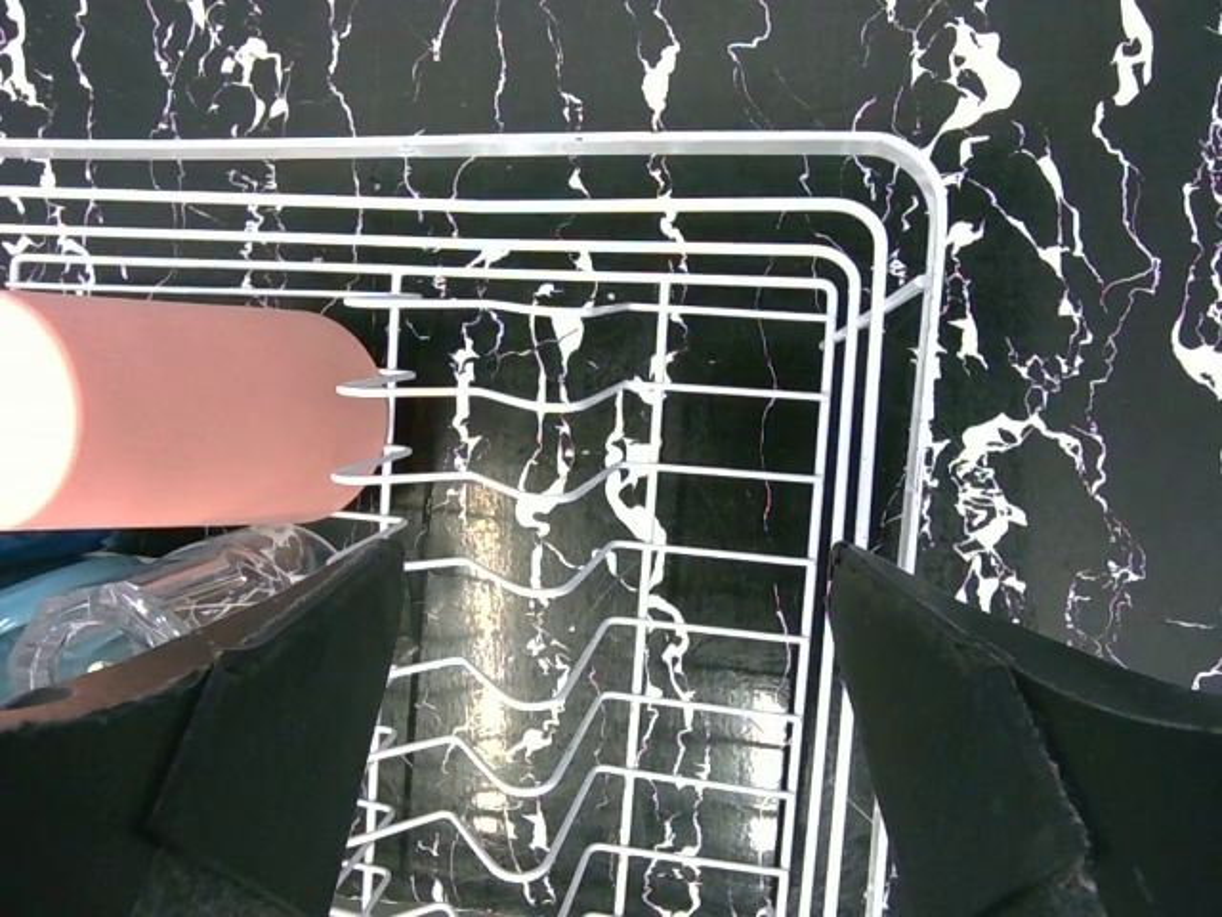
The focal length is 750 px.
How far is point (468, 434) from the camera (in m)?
0.323
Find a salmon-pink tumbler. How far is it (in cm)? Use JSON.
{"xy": [149, 415], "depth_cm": 19.8}
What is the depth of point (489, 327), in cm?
32.1
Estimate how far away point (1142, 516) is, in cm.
27.7
